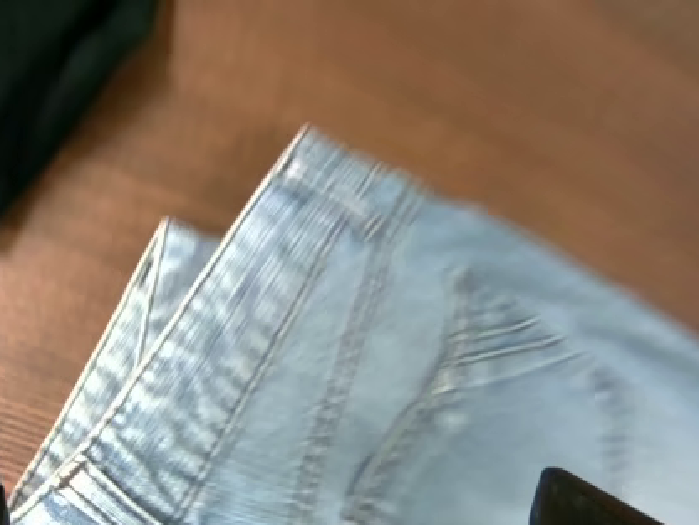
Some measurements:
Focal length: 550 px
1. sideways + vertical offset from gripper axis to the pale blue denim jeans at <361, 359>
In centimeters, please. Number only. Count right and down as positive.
[+4.1, +6.3]
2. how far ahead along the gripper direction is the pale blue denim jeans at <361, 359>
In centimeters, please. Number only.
14.5
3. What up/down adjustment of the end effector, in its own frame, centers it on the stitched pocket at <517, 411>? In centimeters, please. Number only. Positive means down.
+9.6
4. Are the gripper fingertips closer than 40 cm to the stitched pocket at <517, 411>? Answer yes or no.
yes
